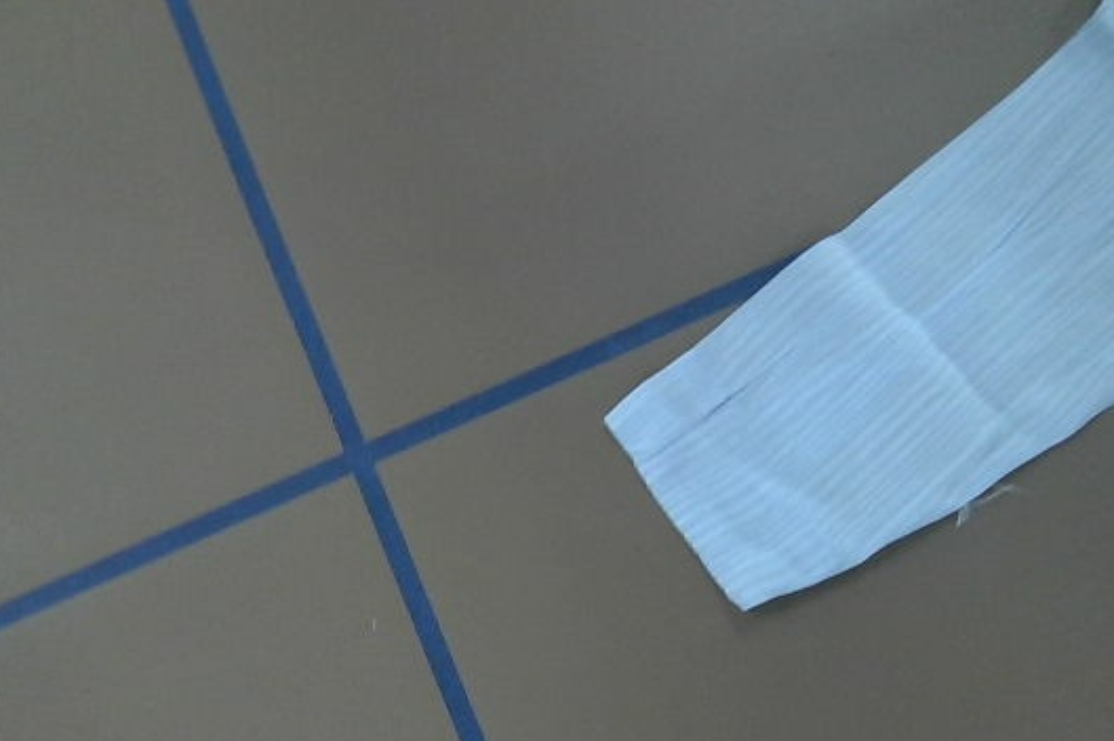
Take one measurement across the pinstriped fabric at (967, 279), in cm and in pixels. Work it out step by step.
Actual size: about 12.7 cm
Endpoints: (893, 189), (1085, 421)
Apparent size = sqrt((1085 - 893)^2 + (421 - 189)^2) = 301 px
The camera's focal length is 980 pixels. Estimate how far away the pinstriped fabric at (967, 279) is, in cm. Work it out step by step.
Depth = focal length * actual size / apparent size = 980 * 12.7 / 301 = 41.3 cm
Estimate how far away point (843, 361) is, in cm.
41.4
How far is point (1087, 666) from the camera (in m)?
0.399
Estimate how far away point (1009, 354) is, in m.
0.412
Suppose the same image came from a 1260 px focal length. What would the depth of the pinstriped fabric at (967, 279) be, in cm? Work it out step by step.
Depth = focal length * actual size / apparent size = 1260 * 12.7 / 301 = 53.2 cm
